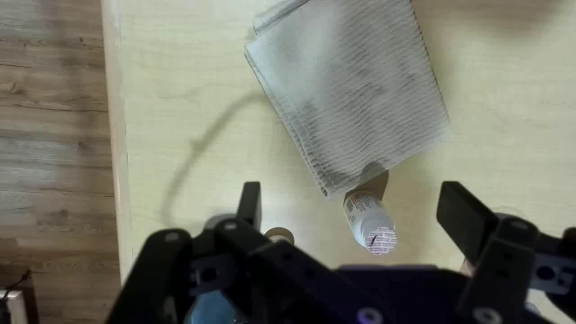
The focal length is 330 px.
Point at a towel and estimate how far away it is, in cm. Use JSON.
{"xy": [346, 90], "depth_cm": 38.5}
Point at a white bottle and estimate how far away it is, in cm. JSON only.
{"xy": [366, 218], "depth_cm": 38.0}
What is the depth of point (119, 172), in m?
0.420
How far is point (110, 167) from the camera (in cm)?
123.5
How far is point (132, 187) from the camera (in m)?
0.427
